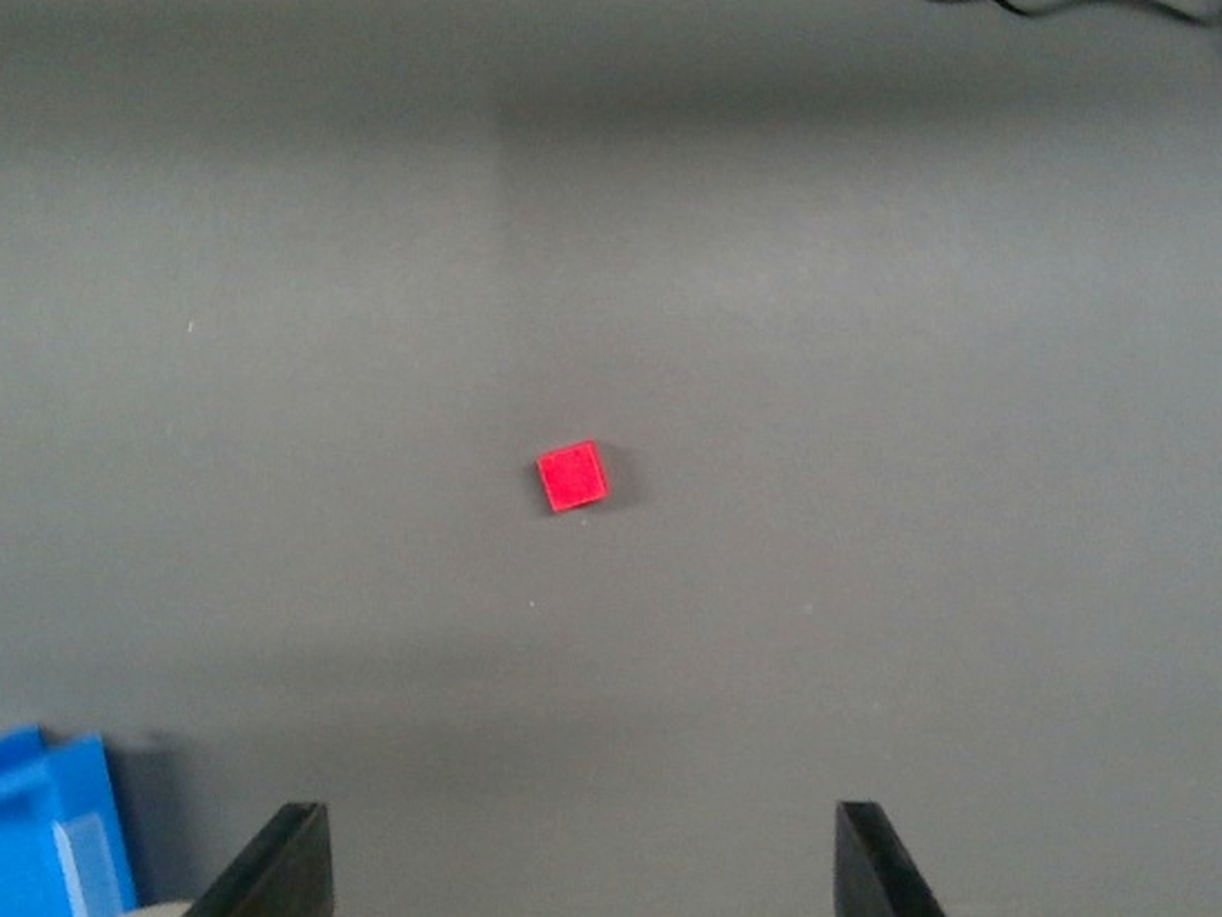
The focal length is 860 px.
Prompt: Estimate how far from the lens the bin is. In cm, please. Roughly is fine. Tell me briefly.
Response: Estimated at 59 cm.

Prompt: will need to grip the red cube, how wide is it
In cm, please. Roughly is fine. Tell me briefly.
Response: Around 5 cm across.

